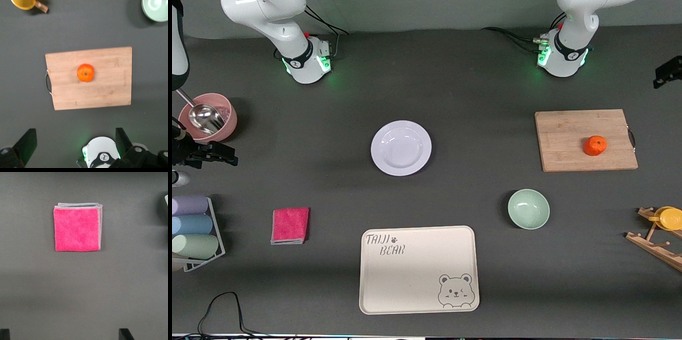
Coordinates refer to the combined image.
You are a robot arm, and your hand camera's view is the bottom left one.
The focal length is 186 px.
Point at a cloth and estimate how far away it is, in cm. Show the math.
Position in the image: (77, 228)
Edge pixels: (77, 203), (77, 251)
Size in the image = 251 − 203 = 48 px
Actual size ≈ 12.4 cm
Depth = focal length × actual size / size in the image = 186 × 12.4 / 48 = 48.1 cm
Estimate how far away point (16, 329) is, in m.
0.570
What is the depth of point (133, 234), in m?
0.490
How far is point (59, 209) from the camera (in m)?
0.472
